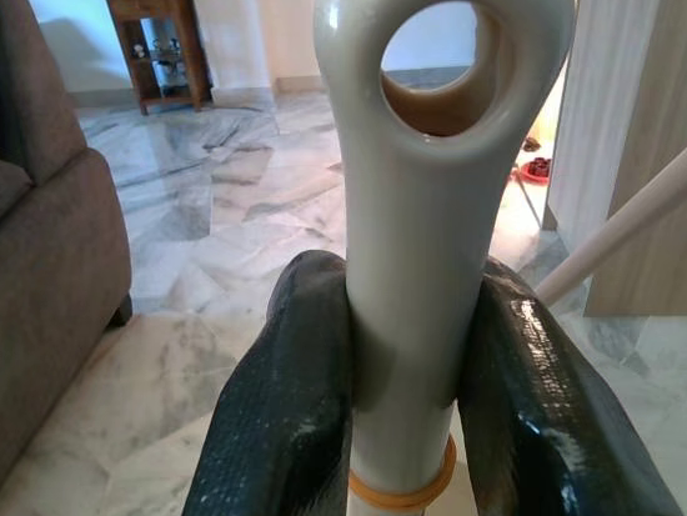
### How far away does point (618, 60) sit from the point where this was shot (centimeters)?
97.4 cm

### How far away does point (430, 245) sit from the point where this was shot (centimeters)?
6.6 cm

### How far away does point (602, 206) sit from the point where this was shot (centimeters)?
106.3 cm

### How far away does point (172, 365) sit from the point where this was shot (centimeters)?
119.8 cm

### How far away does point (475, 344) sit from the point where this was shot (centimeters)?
7.8 cm

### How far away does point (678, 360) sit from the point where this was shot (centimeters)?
105.8 cm

